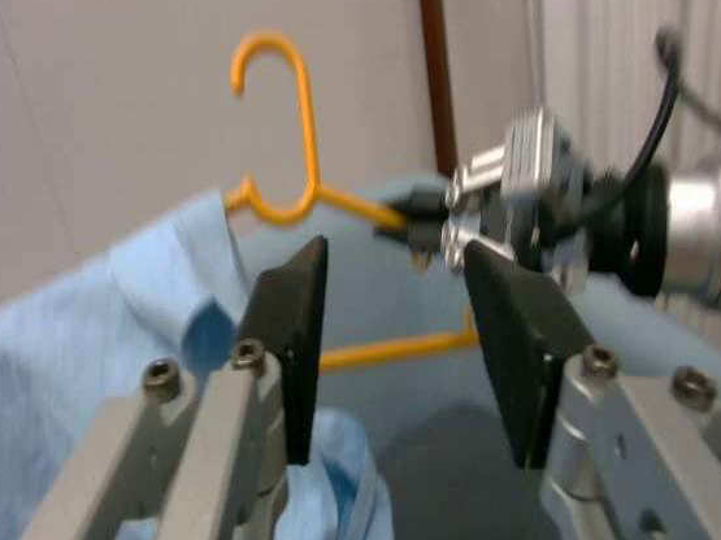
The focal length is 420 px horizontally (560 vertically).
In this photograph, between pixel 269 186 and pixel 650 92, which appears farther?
pixel 650 92

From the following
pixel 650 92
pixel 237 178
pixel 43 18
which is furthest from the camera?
pixel 650 92

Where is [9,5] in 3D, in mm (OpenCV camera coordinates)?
(-443, -250, 535)

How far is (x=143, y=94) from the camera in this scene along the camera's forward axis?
0.63m

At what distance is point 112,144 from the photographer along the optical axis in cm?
61.3

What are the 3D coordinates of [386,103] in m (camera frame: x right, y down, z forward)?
(0.054, -0.261, 0.884)

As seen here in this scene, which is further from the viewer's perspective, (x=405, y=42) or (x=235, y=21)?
(x=405, y=42)

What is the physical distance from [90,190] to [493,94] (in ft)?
2.97

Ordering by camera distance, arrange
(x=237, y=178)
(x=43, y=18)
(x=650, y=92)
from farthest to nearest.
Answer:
1. (x=650, y=92)
2. (x=237, y=178)
3. (x=43, y=18)

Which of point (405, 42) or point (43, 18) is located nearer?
point (43, 18)

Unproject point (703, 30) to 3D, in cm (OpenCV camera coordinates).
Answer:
(70.3, -36.8, 86.3)

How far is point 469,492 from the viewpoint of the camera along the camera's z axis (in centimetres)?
68.6

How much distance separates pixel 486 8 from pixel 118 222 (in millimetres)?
909

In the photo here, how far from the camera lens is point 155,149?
0.65m

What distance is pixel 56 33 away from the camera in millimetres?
564

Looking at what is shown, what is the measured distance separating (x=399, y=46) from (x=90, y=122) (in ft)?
1.91

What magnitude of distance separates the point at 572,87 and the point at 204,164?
0.90 m

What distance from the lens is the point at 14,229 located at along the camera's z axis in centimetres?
56.2

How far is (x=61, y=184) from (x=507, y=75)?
0.99 m

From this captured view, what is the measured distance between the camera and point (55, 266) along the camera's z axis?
1.947 feet

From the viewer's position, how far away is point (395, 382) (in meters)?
0.81

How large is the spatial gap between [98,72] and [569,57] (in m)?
1.01

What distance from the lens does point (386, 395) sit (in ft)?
2.63
